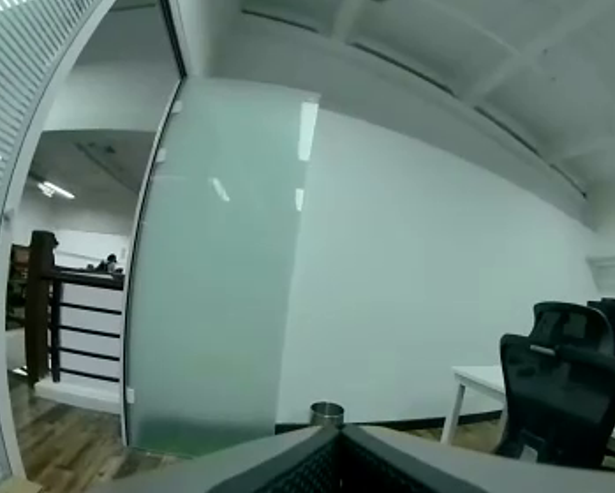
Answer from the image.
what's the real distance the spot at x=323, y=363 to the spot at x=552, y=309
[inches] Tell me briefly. The Euclidean distance from the spot at x=323, y=363 to the spot at x=552, y=309 measures 57.7 in.
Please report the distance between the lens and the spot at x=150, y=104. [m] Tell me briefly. The range from the camera to the spot at x=150, y=104 is 1.937 m.
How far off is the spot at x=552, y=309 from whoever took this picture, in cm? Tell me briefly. The depth of the spot at x=552, y=309 is 62.3 cm.
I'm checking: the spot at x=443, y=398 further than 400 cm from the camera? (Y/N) N
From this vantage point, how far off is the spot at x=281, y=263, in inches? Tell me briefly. The spot at x=281, y=263 has a depth from the camera of 62.3 in.
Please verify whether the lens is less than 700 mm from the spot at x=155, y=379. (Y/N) N
